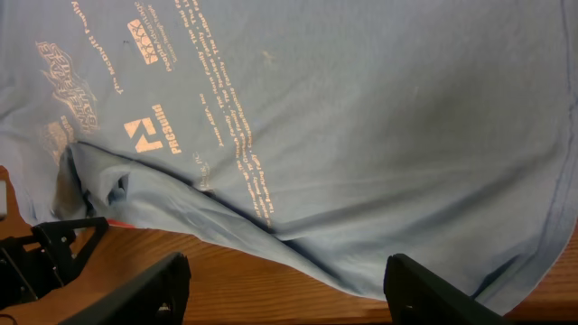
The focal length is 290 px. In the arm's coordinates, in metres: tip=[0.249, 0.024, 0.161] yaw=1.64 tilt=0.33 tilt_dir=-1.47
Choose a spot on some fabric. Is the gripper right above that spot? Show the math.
Fabric: pixel (334, 134)
Where the gripper would land: (356, 119)
Gap right in the picture ≈ -0.017 m
Gap up in the picture ≈ -0.016 m
Picture right, in the arm's axes = (cos(yaw), sin(yaw)) = (cos(1.64), sin(1.64)) = (-0.069, 0.998)
Picture up, in the arm's axes = (-sin(yaw), cos(yaw)) = (-0.998, -0.069)
Move = gap right * picture right + gap up * picture up = -0.017 * (-0.069, 0.998) + (-0.016) * (-0.998, -0.069) = (0.017, -0.016) m
Target = tip + move = (0.249, 0.024) + (0.017, -0.016) = (0.266, 0.008) m
Length of the move = sqrt(0.017^2 + (-0.016)^2) = 0.023 m
Lined up (within 0.02 m)? 0.023 >= 0.02, so no
